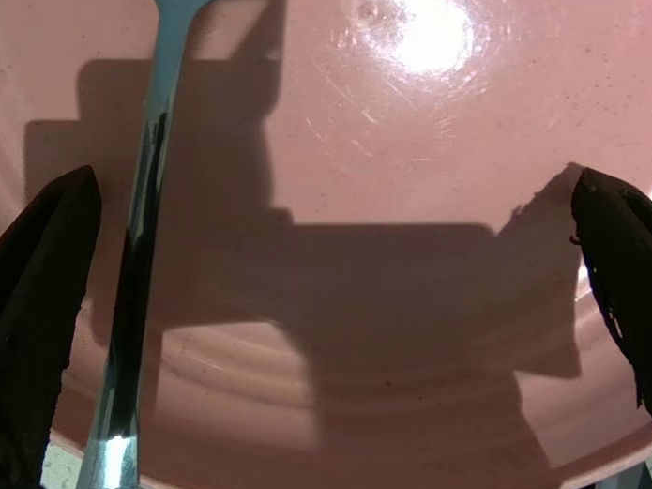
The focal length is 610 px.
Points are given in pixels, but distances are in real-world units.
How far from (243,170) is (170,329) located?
3.8 centimetres

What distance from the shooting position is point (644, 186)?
12.3cm

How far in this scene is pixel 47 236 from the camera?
0.303 feet

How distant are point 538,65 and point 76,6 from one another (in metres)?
0.090

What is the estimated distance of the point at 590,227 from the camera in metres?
0.113

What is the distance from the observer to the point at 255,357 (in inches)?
5.24

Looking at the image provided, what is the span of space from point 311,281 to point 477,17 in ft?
0.203

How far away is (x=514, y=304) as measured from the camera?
5.07 inches

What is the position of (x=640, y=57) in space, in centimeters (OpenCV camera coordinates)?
(6.0, -3.6, 12.0)

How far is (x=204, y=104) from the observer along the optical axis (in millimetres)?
119

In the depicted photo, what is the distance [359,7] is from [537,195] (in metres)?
0.051

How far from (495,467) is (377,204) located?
60 mm

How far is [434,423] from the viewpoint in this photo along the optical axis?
0.133 metres

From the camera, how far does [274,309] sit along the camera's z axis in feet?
0.433

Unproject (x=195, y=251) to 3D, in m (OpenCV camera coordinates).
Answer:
(-0.028, 0.001, 0.128)

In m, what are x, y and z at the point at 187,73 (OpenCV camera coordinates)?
(-0.027, -0.033, 0.116)

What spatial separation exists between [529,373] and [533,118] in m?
0.052

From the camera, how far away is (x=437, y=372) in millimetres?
131
